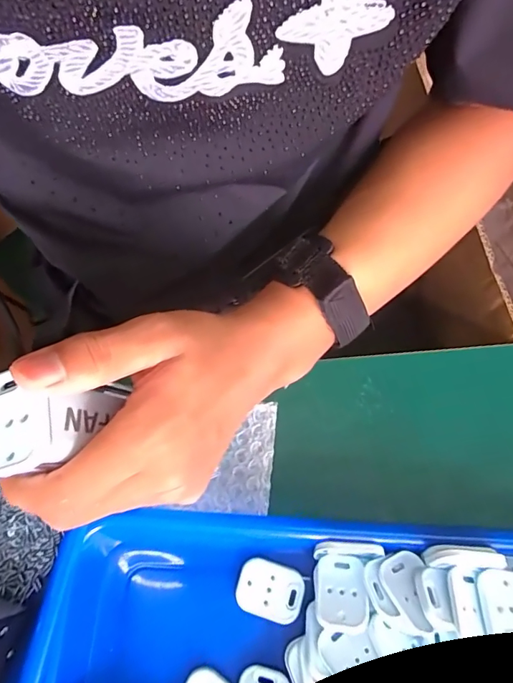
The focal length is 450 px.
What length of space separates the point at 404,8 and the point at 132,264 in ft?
0.670

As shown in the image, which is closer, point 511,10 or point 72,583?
point 511,10

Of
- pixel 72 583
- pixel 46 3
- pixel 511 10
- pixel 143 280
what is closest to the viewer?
pixel 46 3

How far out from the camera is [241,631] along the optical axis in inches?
10.52

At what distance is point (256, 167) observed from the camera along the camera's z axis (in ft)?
0.758

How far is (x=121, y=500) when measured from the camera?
19.0cm

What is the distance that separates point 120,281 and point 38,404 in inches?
5.82

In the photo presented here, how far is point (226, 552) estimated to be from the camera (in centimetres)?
28.0

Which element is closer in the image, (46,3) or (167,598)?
(46,3)

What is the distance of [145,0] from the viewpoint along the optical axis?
0.143 meters

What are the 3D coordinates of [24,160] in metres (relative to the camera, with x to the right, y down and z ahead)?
(-0.127, -0.099, 0.248)

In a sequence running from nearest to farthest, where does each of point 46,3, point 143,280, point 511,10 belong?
point 46,3 → point 511,10 → point 143,280

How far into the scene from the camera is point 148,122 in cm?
20.4

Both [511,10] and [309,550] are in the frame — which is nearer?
[511,10]

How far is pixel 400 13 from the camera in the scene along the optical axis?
0.530ft

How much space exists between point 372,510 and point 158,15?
28.6 cm

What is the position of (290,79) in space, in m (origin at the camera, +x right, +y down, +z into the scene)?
(0.014, -0.109, 0.188)

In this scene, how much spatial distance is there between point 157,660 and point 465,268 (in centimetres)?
36.7

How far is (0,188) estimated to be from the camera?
0.264m

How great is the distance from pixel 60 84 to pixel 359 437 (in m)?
0.266

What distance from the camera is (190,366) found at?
20.0cm

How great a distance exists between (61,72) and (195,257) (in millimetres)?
132

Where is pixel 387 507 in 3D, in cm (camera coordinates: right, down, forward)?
(8.6, 11.0, 29.7)
